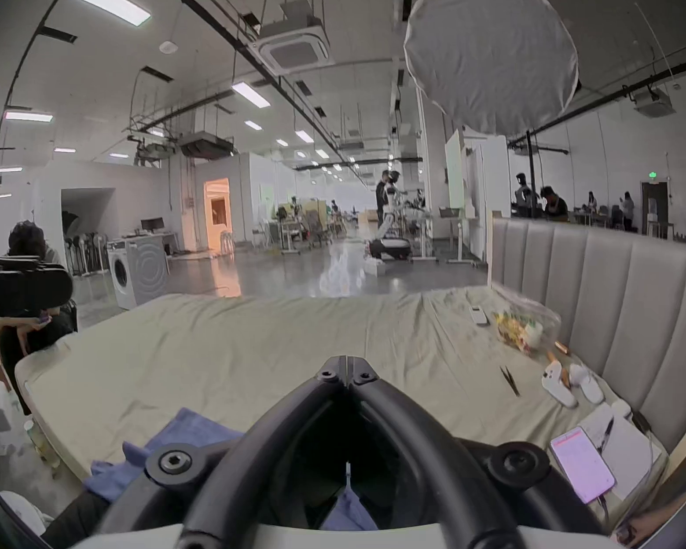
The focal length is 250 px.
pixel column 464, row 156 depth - 3.49 m
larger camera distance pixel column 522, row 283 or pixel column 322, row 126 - pixel column 322, row 126
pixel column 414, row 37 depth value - 0.76 m
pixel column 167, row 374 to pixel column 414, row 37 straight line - 1.64 m
